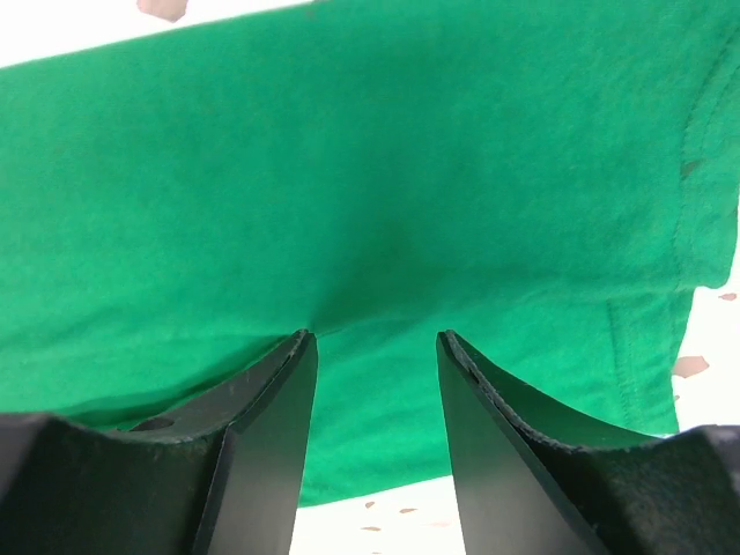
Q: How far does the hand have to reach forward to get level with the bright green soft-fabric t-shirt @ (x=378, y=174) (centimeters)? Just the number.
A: 3.1
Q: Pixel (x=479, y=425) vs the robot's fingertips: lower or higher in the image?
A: Lower
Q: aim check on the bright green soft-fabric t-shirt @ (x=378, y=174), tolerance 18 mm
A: Nope
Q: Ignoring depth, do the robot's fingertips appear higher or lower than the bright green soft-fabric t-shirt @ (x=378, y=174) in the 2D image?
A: Lower
